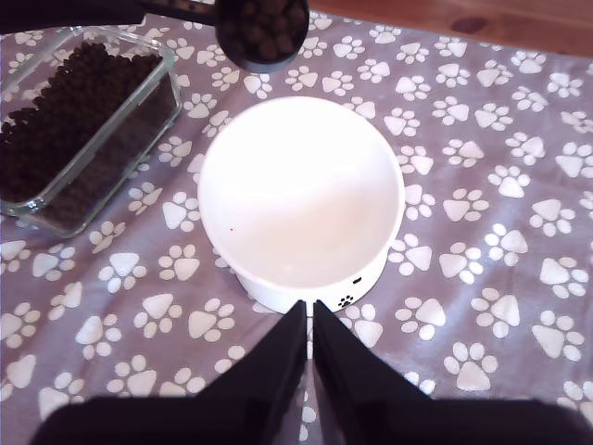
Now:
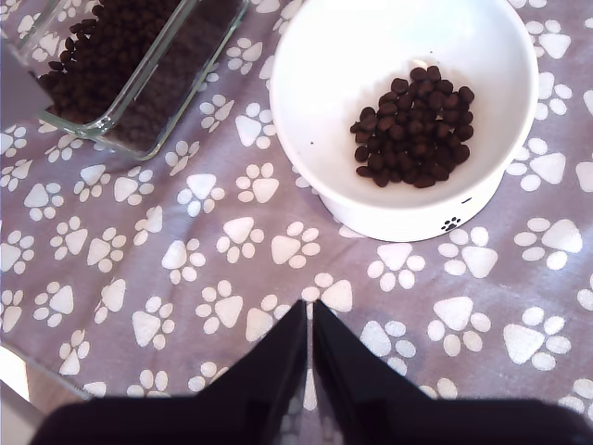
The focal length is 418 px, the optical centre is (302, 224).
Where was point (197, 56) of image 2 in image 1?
[131, 148]
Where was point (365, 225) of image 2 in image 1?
[275, 302]
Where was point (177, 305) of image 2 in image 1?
[88, 381]
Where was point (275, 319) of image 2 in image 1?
[189, 390]
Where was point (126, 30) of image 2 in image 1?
[64, 120]
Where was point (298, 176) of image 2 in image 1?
[218, 257]
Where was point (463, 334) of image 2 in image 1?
hidden
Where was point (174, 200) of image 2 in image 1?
[95, 277]
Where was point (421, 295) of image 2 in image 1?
hidden
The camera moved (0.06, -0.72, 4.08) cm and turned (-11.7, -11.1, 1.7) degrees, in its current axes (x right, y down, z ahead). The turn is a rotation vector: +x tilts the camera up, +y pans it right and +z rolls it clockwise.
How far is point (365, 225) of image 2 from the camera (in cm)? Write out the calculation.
In image 1: (275, 302)
Lens distortion: small
Corrected for the turn = (275, 302) rotated by (11.7, 11.1, -1.7) degrees = (357, 215)
Parallax in y = 215 - 225 = -10 px
Pixels from centre = 215 - 224 = -9 px
Depth = (focal length * move down - pixels from centre * move ahead) / parallax = (418 * (-0.72) - (-9) * 4.08) / (-10) = (-300.96 - (-36.72)) / (-10) = -264.24 / (-10) = 26.4 cm
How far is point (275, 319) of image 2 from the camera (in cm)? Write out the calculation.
In image 1: (189, 390)
Lens distortion: small
Corrected for the turn = (189, 390) rotated by (11.7, 11.1, -1.7) degrees = (280, 296)
Parallax in y = 296 - 319 = -23 px
Pixels from centre = 296 - 224 = 72 px
Depth = (focal length * move down - pixels from centre * move ahead) / parallax = (418 * (-0.72) - 72 * 4.08) / (-23) = (-300.96 - 293.76) / (-23) = -594.72 / (-23) = 25.9 cm
